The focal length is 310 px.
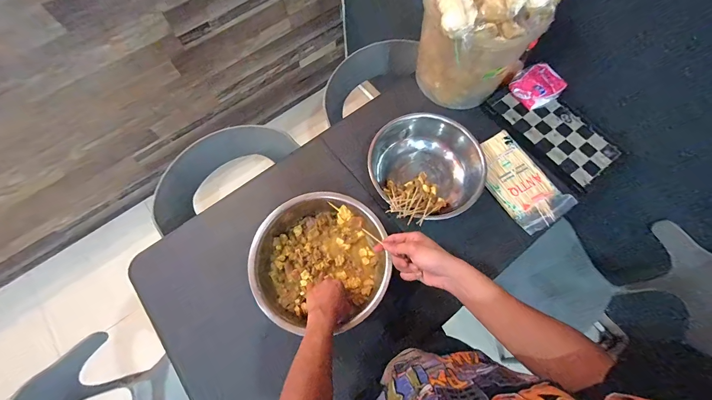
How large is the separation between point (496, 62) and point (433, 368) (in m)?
0.701

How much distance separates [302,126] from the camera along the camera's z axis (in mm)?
1731

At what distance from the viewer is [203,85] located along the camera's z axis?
1.422 meters

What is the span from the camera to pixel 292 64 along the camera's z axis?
5.272ft

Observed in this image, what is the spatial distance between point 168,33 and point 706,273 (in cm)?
185.8

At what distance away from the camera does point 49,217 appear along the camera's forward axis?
66.79 inches

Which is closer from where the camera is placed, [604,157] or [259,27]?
[604,157]

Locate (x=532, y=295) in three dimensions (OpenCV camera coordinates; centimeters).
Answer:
(59.9, 32.4, 104.4)

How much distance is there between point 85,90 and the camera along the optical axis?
1092mm

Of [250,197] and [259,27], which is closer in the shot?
[250,197]

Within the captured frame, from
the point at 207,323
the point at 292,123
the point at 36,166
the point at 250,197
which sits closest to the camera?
the point at 207,323

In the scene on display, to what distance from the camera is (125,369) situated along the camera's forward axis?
1.409 m

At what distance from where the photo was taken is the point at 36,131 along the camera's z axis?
3.639 ft

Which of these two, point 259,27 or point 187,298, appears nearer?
point 187,298

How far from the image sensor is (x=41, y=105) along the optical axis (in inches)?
41.96

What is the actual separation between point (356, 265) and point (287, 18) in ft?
4.105

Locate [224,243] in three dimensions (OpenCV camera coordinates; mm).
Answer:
(-391, 131, 918)

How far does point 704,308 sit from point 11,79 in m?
2.150

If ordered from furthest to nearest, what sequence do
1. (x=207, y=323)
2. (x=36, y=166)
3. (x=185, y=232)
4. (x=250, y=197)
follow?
(x=36, y=166)
(x=250, y=197)
(x=185, y=232)
(x=207, y=323)

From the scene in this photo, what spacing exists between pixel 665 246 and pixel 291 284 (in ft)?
3.398

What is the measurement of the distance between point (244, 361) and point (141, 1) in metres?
1.198

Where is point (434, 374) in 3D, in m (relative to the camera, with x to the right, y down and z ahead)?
(0.098, 0.219, 0.385)

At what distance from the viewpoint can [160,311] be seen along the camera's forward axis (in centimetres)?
72.3
